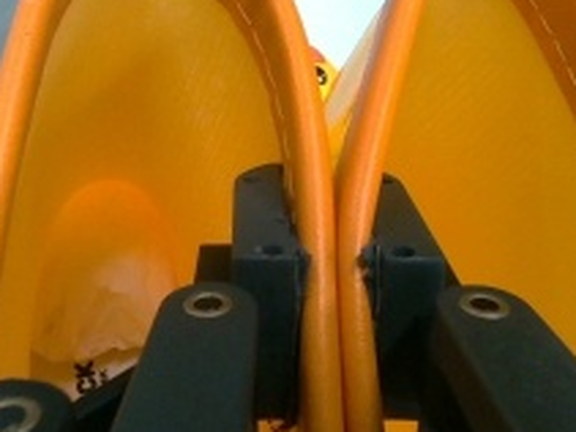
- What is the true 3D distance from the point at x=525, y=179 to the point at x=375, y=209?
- 4.4 inches
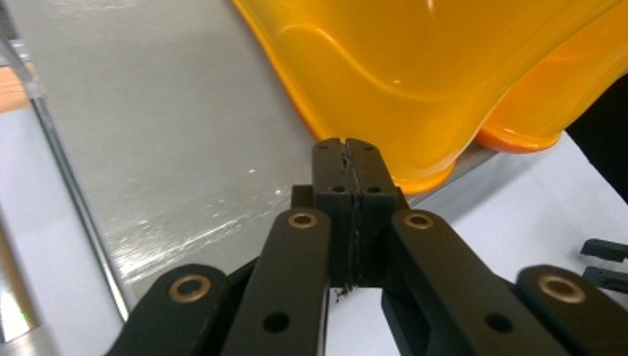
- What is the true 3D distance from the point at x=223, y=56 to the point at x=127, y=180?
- 2.9 inches
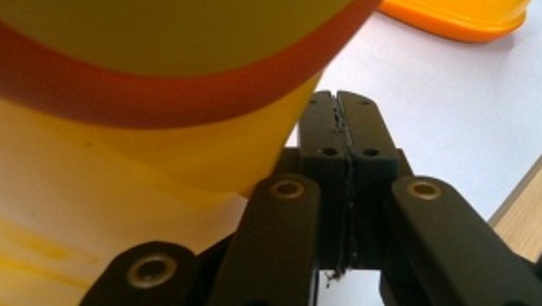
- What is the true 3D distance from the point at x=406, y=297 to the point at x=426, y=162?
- 4.4 inches
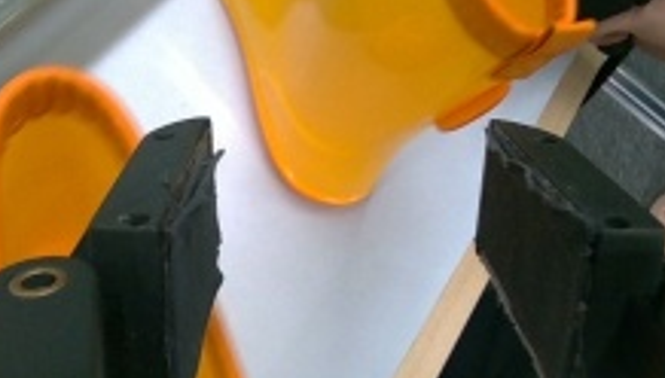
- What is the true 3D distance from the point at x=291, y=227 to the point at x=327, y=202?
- 0.9 inches
